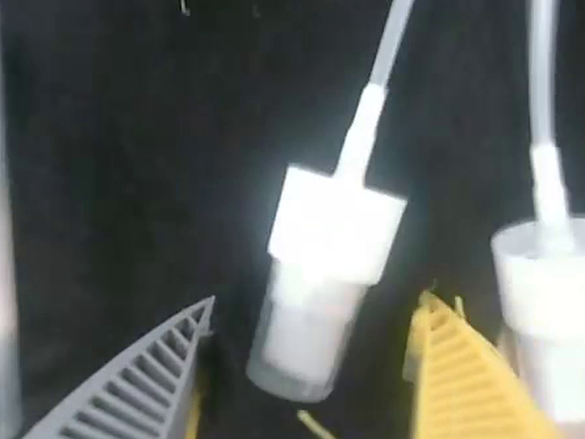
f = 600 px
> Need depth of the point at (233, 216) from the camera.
~133 mm.
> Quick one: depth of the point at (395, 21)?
~133 mm.
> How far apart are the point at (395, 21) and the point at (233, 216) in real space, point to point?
~56 mm.
